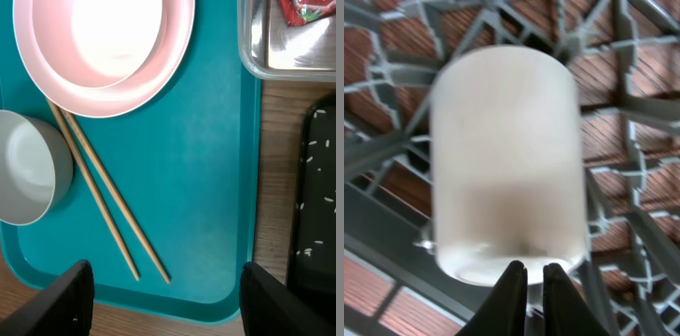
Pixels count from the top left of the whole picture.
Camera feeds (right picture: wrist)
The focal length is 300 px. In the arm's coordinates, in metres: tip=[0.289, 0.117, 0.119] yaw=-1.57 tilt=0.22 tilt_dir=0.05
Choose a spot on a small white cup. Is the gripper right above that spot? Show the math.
Small white cup: at (508, 168)
Spot straight below the gripper: (533, 258)
Error right in the image ~ -0.009 m
Error up in the image ~ 0.029 m
Image right, in the arm's axes = (cos(yaw), sin(yaw)) = (cos(-1.57), sin(-1.57)) = (0.001, -1.000)
Image up, in the arm's axes = (-sin(yaw), cos(yaw)) = (1.000, 0.001)
Move = error right * image right + error up * image up = -0.009 * (0.001, -1.000) + 0.029 * (1.000, 0.001) = (0.029, 0.009) m
Target = tip + move = (0.289, 0.117) + (0.029, 0.009) = (0.318, 0.126) m
Length of the move = sqrt(0.029**2 + 0.009**2) = 0.030 m
Lined up (within 0.02 m)? 0.030 >= 0.02, so no
